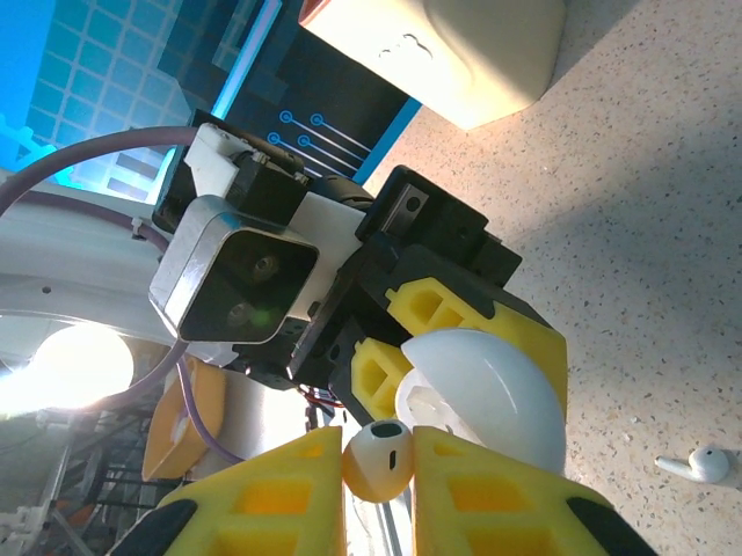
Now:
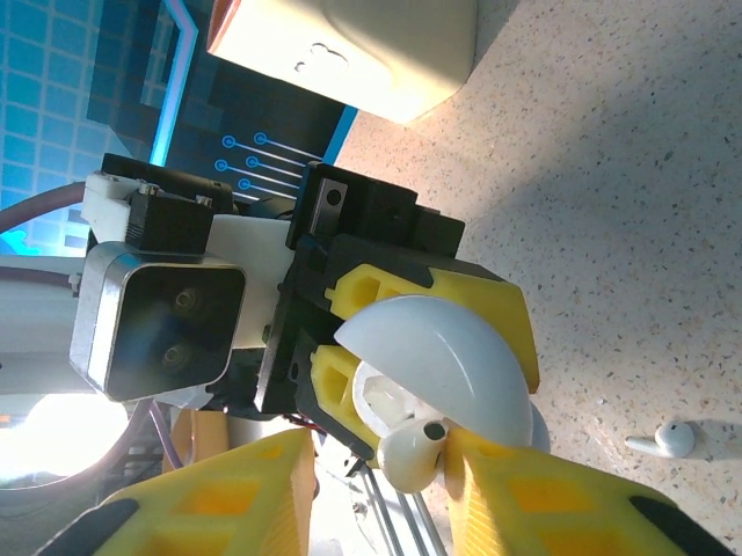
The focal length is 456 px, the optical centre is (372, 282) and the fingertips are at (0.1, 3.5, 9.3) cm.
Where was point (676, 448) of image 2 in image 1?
[709, 473]
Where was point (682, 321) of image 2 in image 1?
[731, 355]
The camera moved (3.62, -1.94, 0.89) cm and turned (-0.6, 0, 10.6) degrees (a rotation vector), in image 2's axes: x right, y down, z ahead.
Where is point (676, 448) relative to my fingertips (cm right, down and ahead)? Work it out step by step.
Same point in image 1: (709, 473)
Lens distortion: small
Corrected for the turn = (709, 473) rotated by (0.6, 0, -10.6) degrees = (737, 403)
Disparity in x = 737 - 676 = 61 px
Pixels from centre = 737 - 372 = 365 px
Depth = (focal length × move right - pixels from centre × move ahead) / disparity = (456 × 3.62 - 365 × 0.89) / 61 = (1650.72 - 324.85) / 61 = 1325.87 / 61 = 21.7 cm
Right of the camera ≈ 14.7 cm
Down from the camera ≈ 8.0 cm
Offset = (right, down, depth) - fingertips = (14.7, 8.0, 21.7) - (0.1, 3.5, 9.3) = (14.6, 4.5, 12.4) cm
Between the fingers? no
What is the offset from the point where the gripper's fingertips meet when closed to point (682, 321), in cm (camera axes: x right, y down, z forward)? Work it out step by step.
Same point in image 1: (731, 355)
Lens distortion: small
Corrected for the turn = (731, 355) rotated by (0.6, 0, -10.6) degrees = (738, 283)
Disparity in x = 738 - 682 = 56 px
Pixels from centre = 738 - 372 = 366 px
Depth = (focal length × move right - pixels from centre × move ahead) / disparity = (456 × 3.62 - 366 × 0.89) / 56 = (1650.72 - 325.74) / 56 = 1324.98 / 56 = 23.7 cm
Right of the camera ≈ 16.4 cm
Down from the camera ≈ 2.0 cm
Offset = (right, down, depth) - fingertips = (16.4, 2.0, 23.7) - (0.1, 3.5, 9.3) = (16.3, -1.5, 14.4) cm
Between the fingers? no
